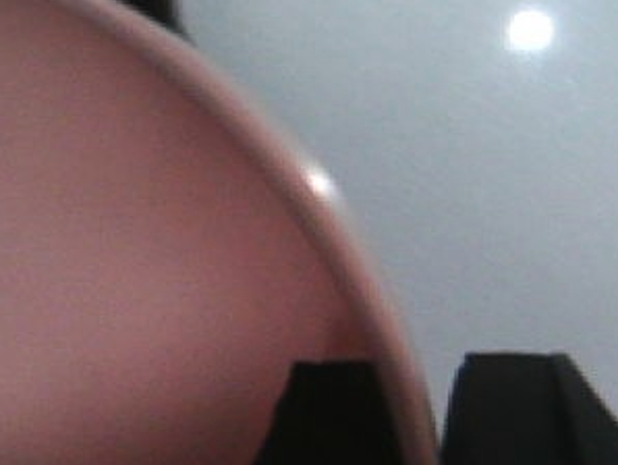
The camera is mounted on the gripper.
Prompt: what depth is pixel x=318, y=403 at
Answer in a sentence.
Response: The camera is 10.7cm from pixel x=318, y=403.

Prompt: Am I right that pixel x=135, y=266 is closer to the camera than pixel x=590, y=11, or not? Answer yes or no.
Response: Yes

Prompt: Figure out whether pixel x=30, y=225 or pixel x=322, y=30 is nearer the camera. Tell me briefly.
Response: Looks like pixel x=30, y=225.

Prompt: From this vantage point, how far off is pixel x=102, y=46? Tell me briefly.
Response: Approximately 13.4cm.

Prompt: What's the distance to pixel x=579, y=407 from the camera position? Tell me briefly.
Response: About 10.2cm from the camera.

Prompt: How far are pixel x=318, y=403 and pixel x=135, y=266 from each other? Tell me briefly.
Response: Close to 5.2cm.

